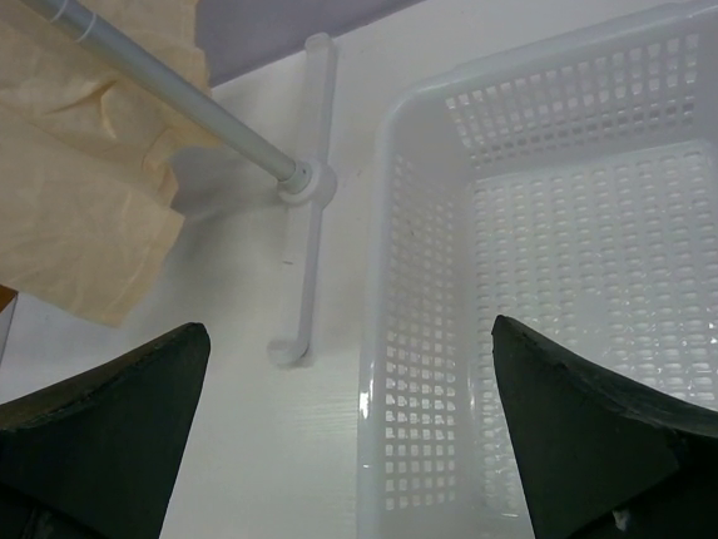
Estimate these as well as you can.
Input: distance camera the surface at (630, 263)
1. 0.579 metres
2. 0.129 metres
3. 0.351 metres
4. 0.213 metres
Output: 3
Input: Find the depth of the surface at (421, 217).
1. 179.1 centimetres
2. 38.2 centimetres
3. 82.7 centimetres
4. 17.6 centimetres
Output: 2
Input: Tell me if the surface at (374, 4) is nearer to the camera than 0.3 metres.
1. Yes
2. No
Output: 2
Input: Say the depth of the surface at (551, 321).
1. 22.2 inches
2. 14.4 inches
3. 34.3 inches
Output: 2
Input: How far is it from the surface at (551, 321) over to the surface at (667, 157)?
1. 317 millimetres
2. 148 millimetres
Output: 2
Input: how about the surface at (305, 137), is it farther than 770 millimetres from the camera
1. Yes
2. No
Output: 2
